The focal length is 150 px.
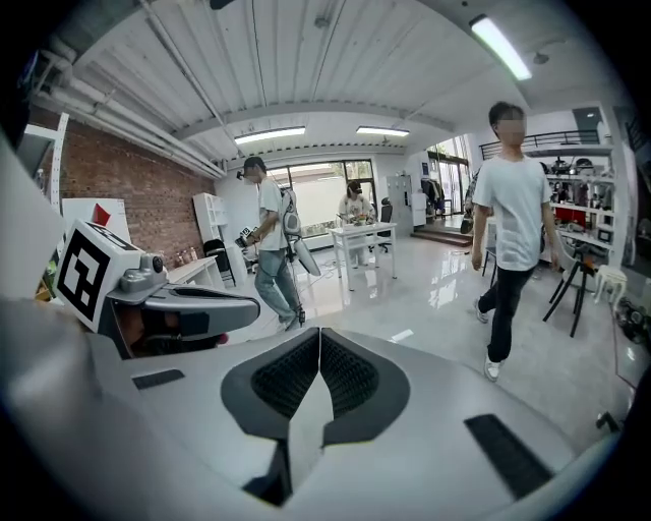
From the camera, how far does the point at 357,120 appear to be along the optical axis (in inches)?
98.13

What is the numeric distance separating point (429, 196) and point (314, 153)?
3861 millimetres

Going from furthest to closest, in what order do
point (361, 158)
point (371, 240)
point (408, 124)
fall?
point (361, 158)
point (408, 124)
point (371, 240)

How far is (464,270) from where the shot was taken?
6.028 feet

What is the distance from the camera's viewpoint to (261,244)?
121.6 centimetres

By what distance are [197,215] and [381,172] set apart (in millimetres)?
4941

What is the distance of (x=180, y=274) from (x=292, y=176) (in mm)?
3738

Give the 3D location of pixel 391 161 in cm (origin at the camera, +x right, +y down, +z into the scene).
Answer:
(217.1, -301.8, 420.7)

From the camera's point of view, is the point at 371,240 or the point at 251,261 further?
the point at 251,261

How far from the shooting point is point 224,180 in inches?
135.44

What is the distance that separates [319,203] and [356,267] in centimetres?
251.9

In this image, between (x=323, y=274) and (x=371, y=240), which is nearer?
(x=371, y=240)

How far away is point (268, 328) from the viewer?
151.2cm

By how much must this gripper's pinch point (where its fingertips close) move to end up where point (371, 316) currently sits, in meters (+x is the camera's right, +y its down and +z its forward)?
(0.496, 0.554, 1.333)

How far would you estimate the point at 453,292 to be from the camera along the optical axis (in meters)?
1.47

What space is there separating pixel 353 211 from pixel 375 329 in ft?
5.80

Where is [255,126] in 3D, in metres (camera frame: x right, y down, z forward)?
(-1.225, -2.375, 2.194)

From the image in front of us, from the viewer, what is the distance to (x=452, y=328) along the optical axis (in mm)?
1028

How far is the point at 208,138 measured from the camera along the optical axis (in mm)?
2021

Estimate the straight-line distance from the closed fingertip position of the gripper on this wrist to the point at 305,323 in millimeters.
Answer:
1568

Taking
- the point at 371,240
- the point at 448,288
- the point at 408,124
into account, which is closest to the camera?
the point at 448,288

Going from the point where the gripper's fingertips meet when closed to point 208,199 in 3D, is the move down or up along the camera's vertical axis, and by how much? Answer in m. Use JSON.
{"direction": "up", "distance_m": 1.149}

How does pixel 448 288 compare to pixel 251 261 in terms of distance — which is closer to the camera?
pixel 448 288

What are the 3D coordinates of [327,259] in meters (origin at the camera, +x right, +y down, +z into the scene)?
(0.096, 0.086, 3.478)

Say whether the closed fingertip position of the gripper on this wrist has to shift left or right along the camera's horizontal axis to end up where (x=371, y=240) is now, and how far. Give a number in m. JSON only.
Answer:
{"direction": "right", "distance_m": 0.710}

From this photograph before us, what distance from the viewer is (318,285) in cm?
231.5

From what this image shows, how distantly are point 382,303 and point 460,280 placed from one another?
3.882ft
